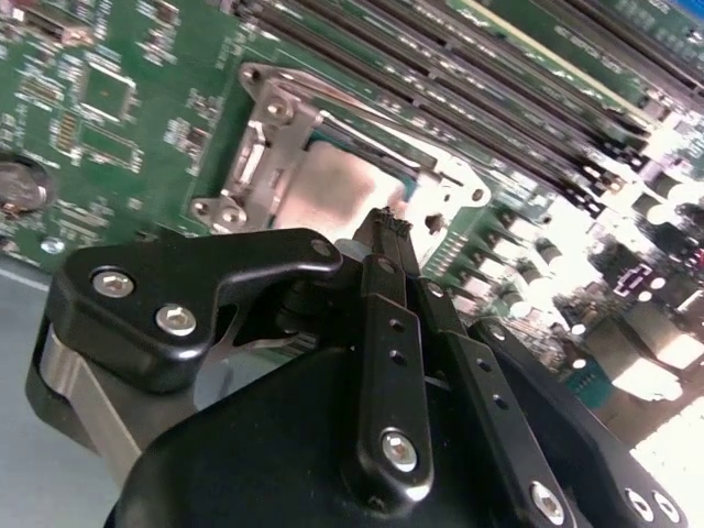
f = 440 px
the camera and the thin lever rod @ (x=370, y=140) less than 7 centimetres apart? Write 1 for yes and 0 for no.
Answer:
0
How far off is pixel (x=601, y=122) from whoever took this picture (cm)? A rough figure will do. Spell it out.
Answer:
fifteen centimetres
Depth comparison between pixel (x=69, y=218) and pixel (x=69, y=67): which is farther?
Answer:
pixel (x=69, y=218)
